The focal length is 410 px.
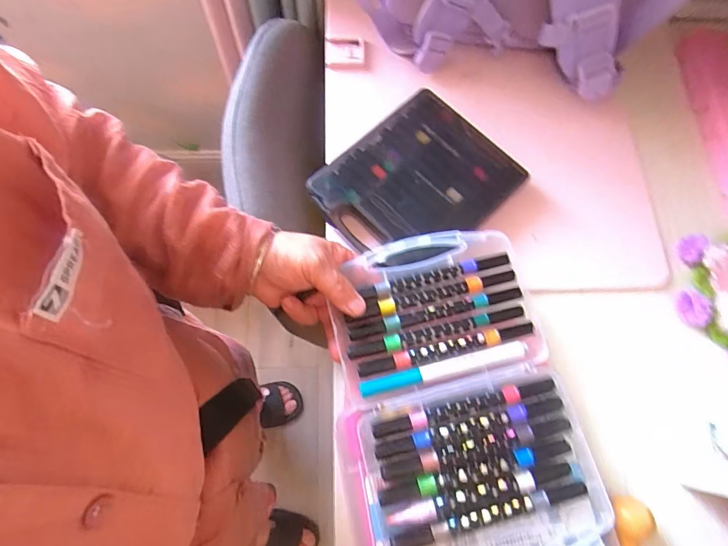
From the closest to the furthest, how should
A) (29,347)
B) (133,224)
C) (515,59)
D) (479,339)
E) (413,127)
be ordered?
1. (29,347)
2. (133,224)
3. (479,339)
4. (413,127)
5. (515,59)

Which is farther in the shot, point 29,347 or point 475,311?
point 475,311

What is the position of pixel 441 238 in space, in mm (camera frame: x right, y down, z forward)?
(66, -29, 354)

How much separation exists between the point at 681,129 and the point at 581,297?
0.274 meters

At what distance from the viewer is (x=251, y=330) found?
1.049 metres

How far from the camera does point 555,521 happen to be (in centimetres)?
29.5

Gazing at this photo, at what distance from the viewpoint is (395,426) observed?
31.8 centimetres

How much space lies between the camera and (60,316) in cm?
17.5

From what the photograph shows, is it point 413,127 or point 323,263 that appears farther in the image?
point 413,127

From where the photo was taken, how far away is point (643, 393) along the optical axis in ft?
1.220

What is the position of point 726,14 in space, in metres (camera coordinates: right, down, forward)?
(0.429, -0.306, 0.490)

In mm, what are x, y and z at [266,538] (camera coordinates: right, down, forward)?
(-221, 600, 935)

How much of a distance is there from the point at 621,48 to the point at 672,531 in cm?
43.4

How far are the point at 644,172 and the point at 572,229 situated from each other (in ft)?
0.507

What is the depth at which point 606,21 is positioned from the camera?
379 millimetres

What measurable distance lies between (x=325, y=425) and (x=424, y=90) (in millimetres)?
874

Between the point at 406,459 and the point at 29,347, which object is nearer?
the point at 29,347

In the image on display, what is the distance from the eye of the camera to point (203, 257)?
1.019 feet

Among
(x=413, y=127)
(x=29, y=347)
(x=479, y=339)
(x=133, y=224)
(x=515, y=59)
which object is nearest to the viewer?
(x=29, y=347)

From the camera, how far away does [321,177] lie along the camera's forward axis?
0.391 m

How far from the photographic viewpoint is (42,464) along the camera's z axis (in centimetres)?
17.2

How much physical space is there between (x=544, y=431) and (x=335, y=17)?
45.9 cm

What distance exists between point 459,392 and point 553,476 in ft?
0.294
